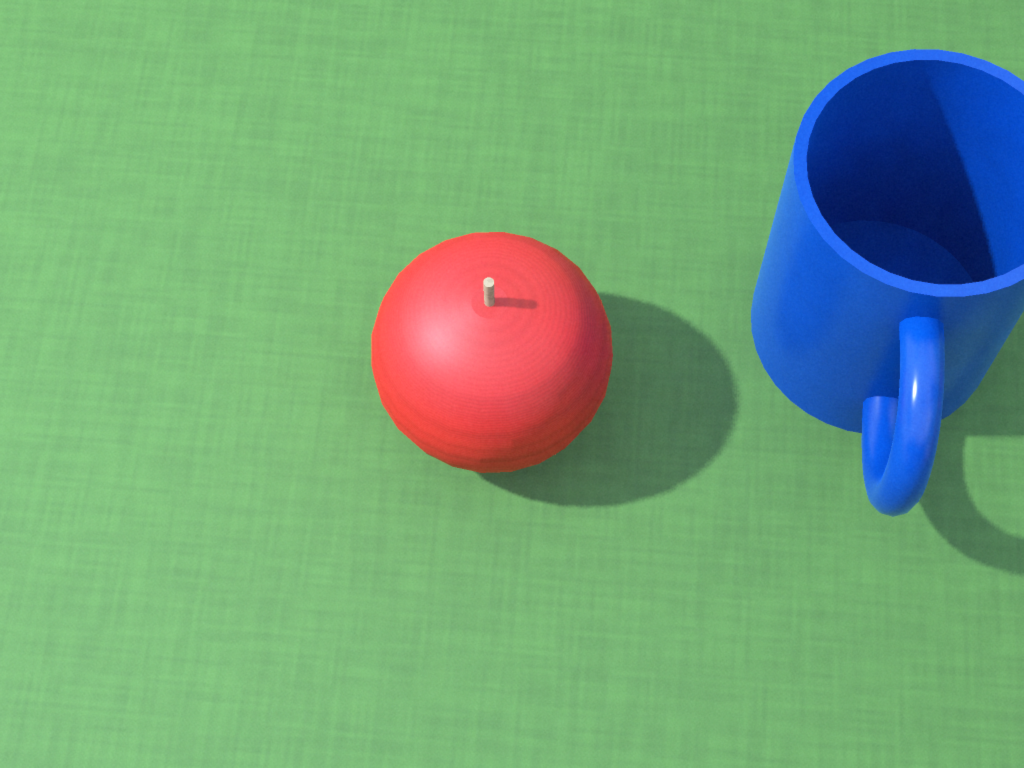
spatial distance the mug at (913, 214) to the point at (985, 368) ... 5.3 centimeters
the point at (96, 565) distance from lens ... 43.2 centimeters
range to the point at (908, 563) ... 43.0 centimeters
